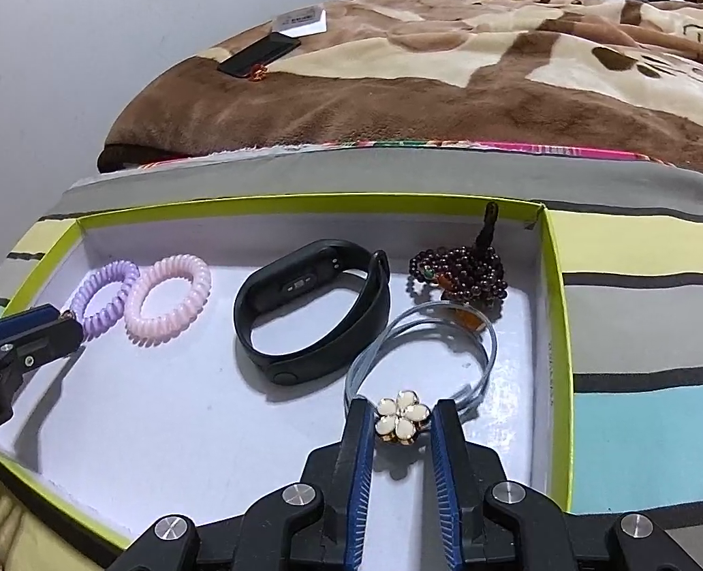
Looking at this photo, what's the depth of point (257, 445), in cm? -> 13.7 centimetres.
Looking at this photo, what's the depth of point (338, 474), in cm? -> 8.0 centimetres.
Looking at this photo, what's the depth of point (600, 22), in cm? -> 61.8 centimetres.
Looking at this photo, what's the depth of point (419, 466), in cm? -> 12.1 centimetres.
